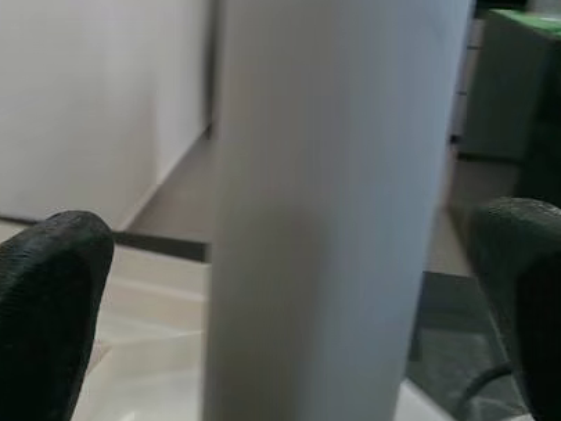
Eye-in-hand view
| closest between the spot at (29, 299) and the spot at (328, 353) | The spot at (29, 299). |
| camera-to-spot at (288, 72) distance | 7.9 cm. |
| distant one of the spot at (391, 191), the spot at (202, 420) | The spot at (202, 420). |
| the spot at (338, 297) distance from viewpoint | 9.0 cm. |
